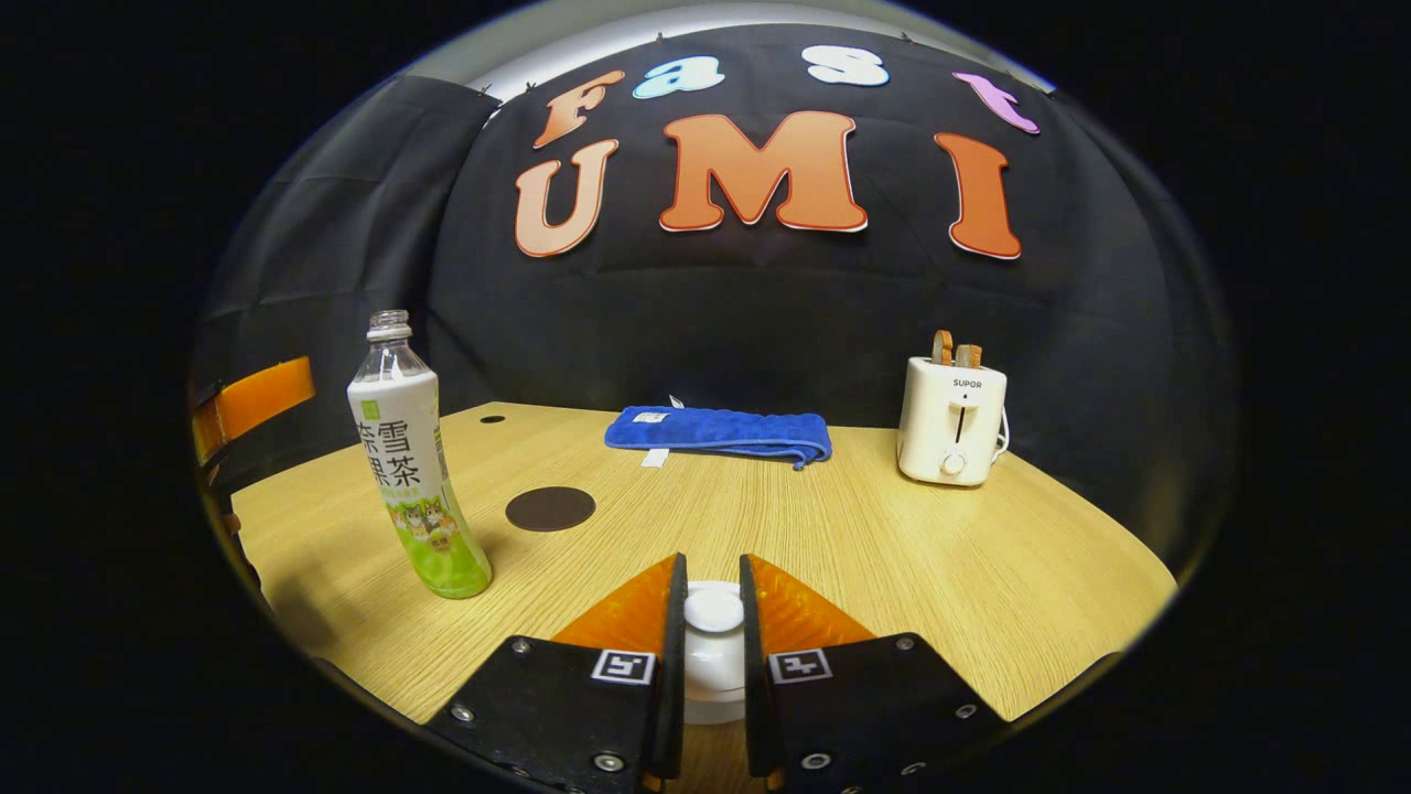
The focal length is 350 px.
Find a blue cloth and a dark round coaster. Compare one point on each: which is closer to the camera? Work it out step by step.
Blue cloth: pixel (692, 428), depth ≈ 55.0 cm
Dark round coaster: pixel (556, 508), depth ≈ 32.1 cm
Depths: 32.1 < 55.0
Closer: dark round coaster
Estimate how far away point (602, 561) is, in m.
0.244
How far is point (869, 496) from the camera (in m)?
0.363
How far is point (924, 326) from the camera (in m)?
0.536
